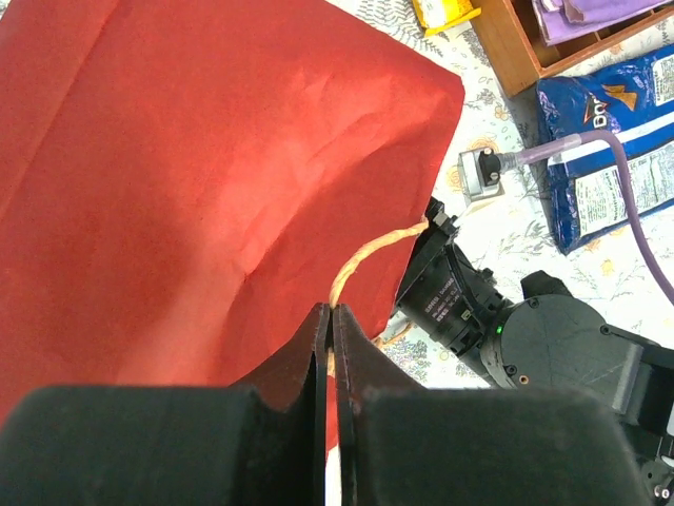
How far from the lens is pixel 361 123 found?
0.258 m

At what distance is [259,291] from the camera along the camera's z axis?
244 millimetres

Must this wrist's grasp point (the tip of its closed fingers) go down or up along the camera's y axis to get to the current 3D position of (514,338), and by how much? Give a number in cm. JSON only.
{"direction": "down", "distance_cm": 2.8}

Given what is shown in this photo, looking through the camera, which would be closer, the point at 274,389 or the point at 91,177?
the point at 274,389

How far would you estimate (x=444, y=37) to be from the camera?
420 millimetres

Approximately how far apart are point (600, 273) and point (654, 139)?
0.159m

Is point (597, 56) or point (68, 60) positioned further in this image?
point (597, 56)

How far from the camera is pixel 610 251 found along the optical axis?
46.2 cm

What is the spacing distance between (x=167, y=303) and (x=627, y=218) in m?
0.467

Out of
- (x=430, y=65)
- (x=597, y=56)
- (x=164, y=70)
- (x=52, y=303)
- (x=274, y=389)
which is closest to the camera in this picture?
(x=274, y=389)

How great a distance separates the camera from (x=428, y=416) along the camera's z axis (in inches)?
1.28

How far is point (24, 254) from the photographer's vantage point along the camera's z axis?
0.212 m

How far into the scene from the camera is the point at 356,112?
0.258 meters

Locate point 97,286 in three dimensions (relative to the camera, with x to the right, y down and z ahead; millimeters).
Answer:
(-131, 15, 220)

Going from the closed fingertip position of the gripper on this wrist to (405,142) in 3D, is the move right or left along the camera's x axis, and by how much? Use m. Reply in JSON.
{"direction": "right", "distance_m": 0.045}

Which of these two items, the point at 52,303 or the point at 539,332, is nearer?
the point at 52,303

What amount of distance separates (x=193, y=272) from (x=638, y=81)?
1.710 ft

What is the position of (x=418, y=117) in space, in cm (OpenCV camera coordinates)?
(4.9, -8.7, 25.1)

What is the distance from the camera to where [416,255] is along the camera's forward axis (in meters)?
0.279

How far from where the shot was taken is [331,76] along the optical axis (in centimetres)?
26.0

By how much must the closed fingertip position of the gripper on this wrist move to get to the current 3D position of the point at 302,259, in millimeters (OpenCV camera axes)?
(-18, -18, 101)

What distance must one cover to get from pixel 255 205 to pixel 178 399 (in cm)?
21.8

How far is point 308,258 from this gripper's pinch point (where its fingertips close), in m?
0.104

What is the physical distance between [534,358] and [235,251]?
0.185 metres

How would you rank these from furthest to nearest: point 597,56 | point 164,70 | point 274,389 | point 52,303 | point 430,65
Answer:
point 597,56 > point 430,65 > point 164,70 > point 52,303 > point 274,389

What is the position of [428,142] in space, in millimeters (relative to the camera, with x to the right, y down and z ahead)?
(53, -69, 244)

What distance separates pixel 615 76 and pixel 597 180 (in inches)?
5.40
